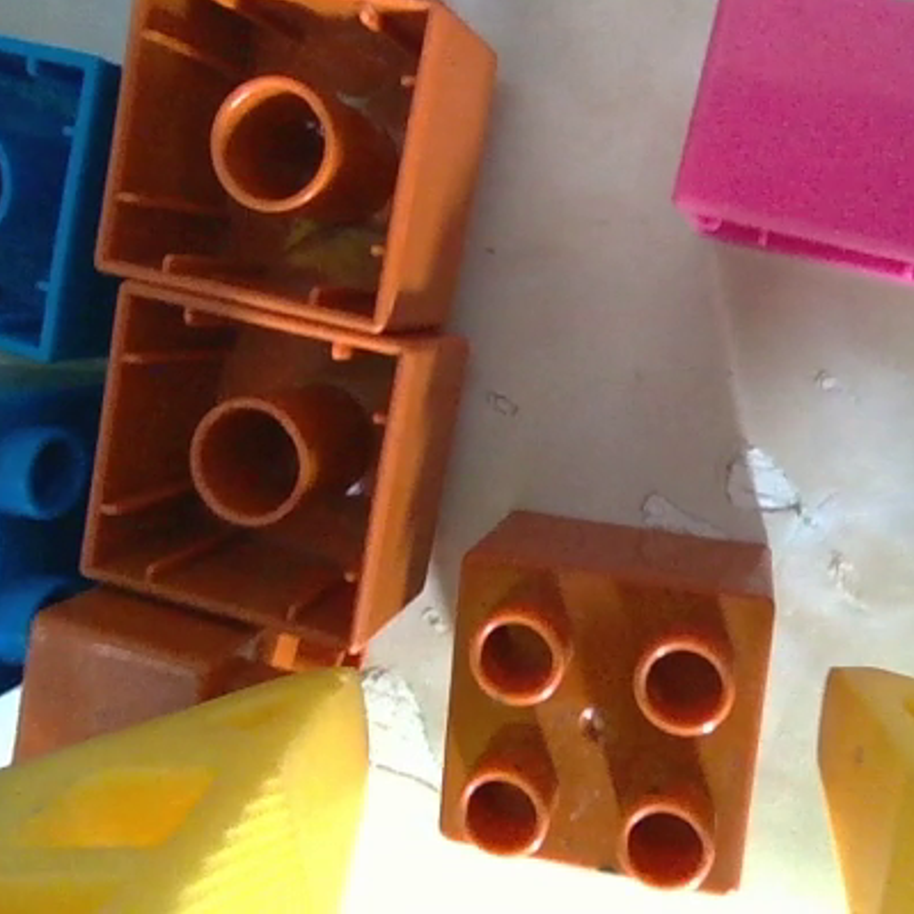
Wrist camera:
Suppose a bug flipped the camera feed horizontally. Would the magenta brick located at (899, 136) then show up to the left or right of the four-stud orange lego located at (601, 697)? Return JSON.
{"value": "left"}
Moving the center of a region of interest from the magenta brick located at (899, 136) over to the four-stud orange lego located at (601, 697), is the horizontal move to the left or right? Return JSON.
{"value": "left"}
